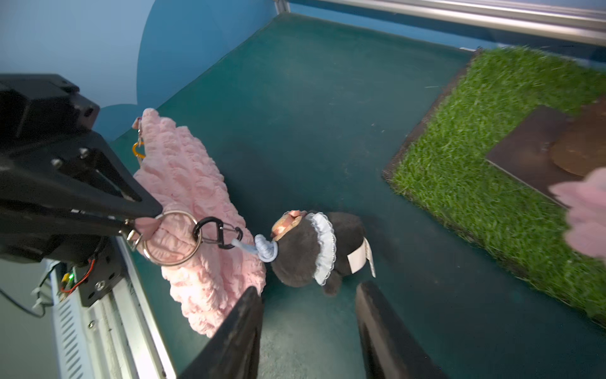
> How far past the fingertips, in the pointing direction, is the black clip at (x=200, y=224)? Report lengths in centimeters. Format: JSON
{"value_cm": 9.5}
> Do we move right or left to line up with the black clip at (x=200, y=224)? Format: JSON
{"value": "left"}
